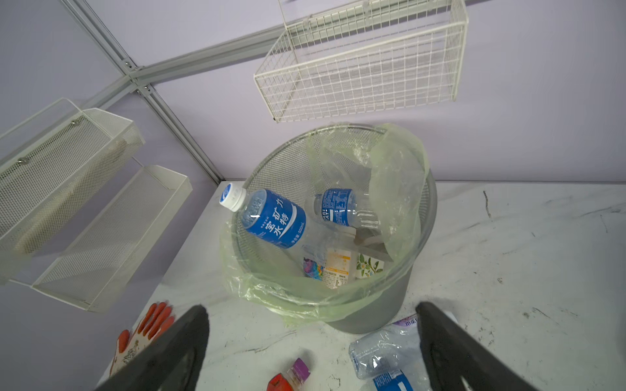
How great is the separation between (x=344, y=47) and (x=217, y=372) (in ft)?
2.154

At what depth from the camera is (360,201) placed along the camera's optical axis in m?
0.373

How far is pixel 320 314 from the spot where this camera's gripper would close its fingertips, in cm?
11.8

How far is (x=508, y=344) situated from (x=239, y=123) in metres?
0.727

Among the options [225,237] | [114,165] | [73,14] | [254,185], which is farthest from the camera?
[73,14]

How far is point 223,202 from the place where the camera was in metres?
0.274

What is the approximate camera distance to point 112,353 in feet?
1.919

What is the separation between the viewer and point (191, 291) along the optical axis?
0.591 metres

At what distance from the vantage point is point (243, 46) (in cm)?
45.3

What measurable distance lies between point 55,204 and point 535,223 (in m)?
0.899

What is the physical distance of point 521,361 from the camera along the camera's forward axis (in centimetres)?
33.6

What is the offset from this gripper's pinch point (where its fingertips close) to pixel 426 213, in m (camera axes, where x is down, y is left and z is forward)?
(-0.027, -0.121, 0.131)

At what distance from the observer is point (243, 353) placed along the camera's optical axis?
1.510 feet

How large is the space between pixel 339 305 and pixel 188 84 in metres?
0.640

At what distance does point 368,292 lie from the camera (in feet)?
0.641

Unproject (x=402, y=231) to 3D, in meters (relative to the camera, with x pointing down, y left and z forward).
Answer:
(0.043, -0.100, 0.238)

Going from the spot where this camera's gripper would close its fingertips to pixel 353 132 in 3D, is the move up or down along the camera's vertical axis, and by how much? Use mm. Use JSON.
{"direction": "up", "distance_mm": 135}

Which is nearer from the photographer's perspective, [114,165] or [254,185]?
[254,185]

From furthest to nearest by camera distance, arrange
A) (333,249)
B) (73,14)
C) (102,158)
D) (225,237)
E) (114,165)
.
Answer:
(73,14) > (114,165) > (102,158) > (333,249) > (225,237)

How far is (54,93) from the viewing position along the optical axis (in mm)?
478

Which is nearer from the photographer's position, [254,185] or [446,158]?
[254,185]

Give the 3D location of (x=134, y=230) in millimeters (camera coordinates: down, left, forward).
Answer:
(106, 475, 597)

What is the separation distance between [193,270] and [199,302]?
0.342 ft

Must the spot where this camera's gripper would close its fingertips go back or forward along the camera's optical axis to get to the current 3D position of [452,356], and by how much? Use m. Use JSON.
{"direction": "back", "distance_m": 0.023}

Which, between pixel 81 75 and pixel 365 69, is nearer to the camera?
pixel 365 69

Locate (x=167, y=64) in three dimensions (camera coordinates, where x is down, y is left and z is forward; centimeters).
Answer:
(-28.5, 34.6, 53.4)

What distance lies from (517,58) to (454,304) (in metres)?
0.409
